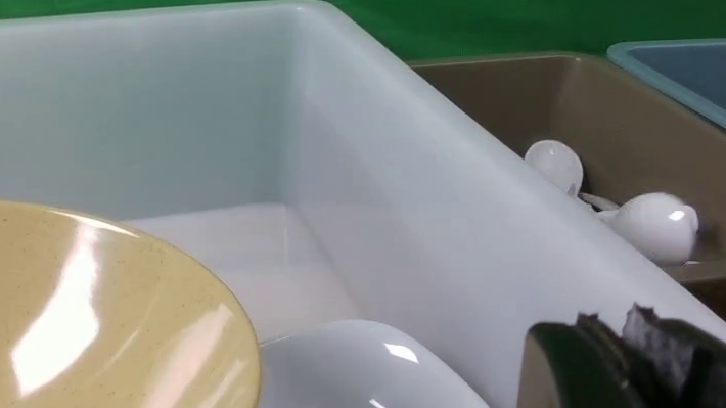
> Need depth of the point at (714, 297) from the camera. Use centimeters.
Approx. 49.1 cm.
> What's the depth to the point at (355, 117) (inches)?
Approx. 22.5 in.
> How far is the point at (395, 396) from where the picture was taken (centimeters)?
Approx. 44.1 cm.
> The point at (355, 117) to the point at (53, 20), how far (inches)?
Approx. 8.3 in.
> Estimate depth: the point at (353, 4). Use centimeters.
Approx. 69.6 cm.
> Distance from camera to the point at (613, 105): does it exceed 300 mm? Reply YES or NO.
YES.
